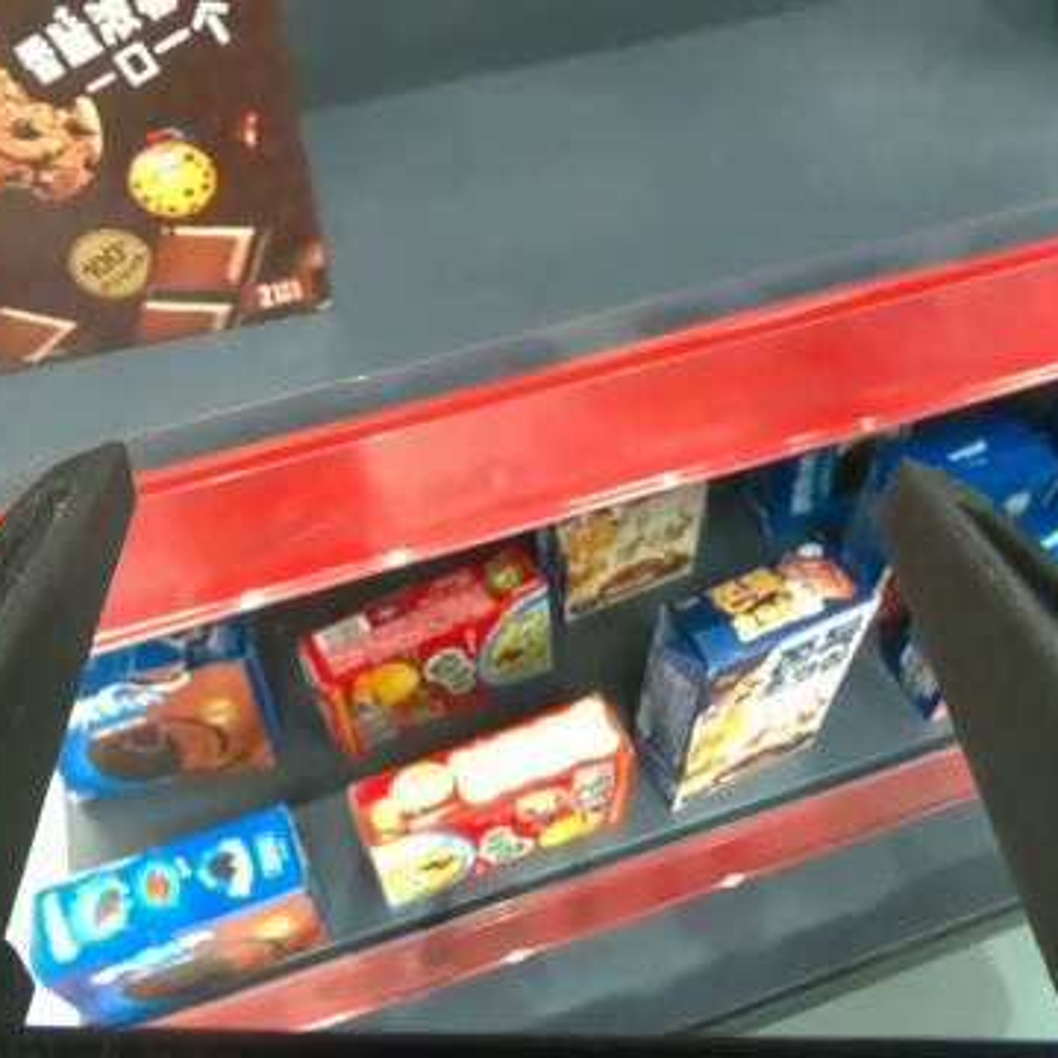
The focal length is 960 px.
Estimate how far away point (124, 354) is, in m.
0.272
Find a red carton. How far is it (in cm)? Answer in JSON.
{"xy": [518, 792], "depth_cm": 54.7}
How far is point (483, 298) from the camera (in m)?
0.275
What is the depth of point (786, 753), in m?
0.616
